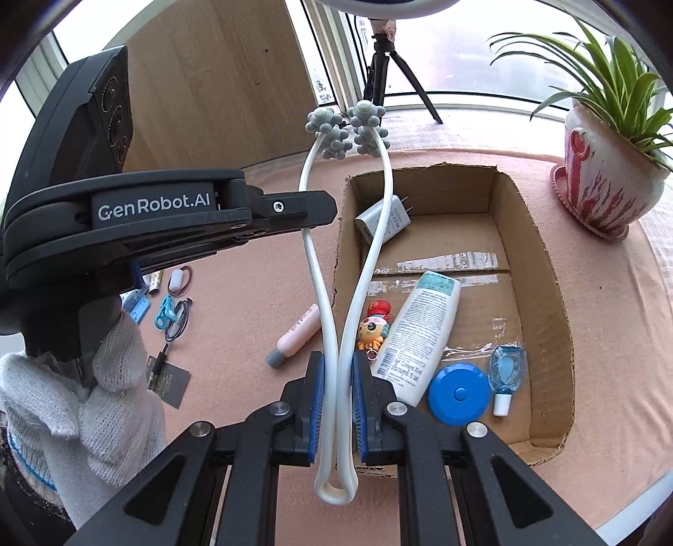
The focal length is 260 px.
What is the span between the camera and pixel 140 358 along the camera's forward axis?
0.08 meters

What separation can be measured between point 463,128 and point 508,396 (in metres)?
0.43

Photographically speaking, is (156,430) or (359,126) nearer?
(156,430)

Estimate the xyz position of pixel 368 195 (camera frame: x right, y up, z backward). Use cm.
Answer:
(3.3, 10.4, -26.4)

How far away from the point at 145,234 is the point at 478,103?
1.975 ft

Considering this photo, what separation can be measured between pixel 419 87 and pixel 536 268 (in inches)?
14.01

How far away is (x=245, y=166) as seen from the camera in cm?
44.6

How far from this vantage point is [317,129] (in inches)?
5.40

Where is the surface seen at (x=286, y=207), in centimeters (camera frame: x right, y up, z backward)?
(-2.3, 3.7, -10.9)

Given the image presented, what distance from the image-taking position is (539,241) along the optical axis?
0.530 ft

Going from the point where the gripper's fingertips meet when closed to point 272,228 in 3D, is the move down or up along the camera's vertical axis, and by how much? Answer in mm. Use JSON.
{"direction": "up", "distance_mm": 64}

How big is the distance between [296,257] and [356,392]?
226 millimetres

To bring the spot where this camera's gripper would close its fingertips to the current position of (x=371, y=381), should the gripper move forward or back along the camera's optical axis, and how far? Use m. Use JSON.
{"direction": "back", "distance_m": 0.034}

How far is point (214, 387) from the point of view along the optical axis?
0.805 feet

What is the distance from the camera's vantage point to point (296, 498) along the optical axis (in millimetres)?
174

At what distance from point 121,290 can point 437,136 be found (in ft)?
1.51

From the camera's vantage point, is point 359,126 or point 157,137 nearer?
point 359,126

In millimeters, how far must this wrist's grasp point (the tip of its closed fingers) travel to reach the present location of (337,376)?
20

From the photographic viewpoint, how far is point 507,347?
0.561 feet

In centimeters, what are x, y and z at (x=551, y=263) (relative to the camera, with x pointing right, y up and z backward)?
(16.4, 2.2, -14.8)

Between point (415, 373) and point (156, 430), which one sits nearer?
point (156, 430)

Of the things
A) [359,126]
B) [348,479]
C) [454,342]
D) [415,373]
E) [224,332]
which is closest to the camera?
[348,479]

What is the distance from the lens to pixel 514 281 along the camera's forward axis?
20.8 centimetres

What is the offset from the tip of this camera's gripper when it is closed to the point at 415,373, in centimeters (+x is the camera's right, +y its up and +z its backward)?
(5.4, -2.1, -4.1)

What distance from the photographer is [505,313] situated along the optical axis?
202 millimetres

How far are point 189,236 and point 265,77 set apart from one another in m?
0.41

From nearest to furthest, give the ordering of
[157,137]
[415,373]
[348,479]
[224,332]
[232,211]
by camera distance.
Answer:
[232,211], [348,479], [415,373], [224,332], [157,137]
